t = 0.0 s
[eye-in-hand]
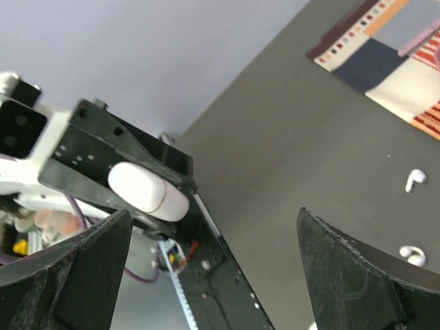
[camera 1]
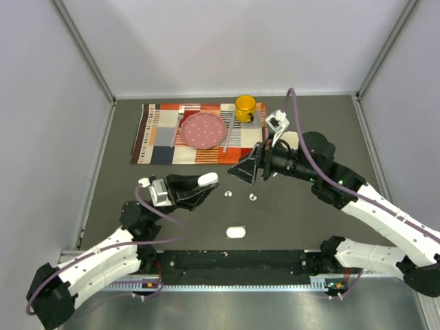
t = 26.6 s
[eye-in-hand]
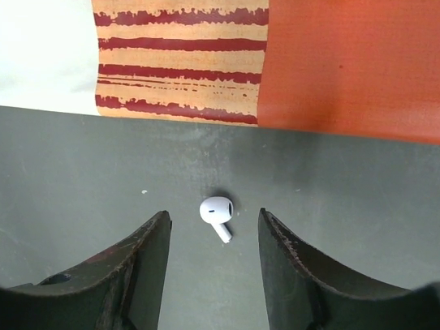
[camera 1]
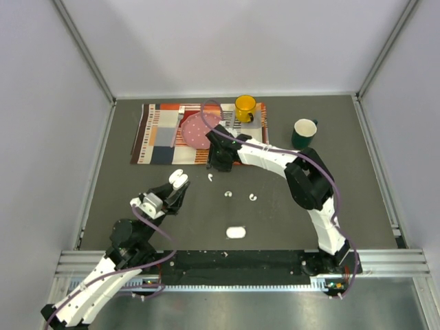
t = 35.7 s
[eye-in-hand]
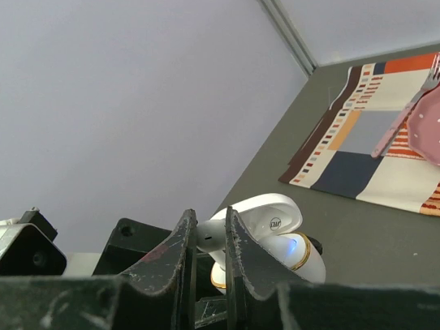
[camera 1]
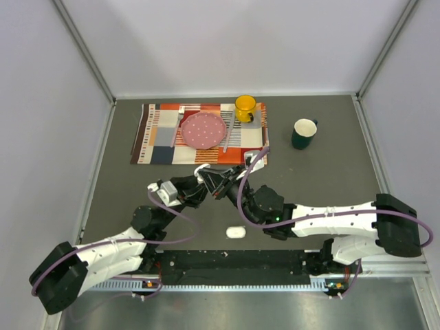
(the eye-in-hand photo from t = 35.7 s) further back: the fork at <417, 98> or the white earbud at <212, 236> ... The fork
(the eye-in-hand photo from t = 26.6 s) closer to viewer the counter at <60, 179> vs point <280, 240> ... Point <280, 240>
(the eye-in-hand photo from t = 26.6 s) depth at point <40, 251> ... 28cm
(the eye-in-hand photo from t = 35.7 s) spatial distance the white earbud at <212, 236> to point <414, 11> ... 68cm
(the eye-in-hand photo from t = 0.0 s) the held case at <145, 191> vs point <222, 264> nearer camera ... The held case at <145, 191>
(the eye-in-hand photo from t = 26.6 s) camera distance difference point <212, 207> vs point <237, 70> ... 4cm
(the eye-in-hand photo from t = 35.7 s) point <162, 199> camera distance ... 69cm
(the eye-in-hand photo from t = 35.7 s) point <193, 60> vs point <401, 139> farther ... Point <193, 60>
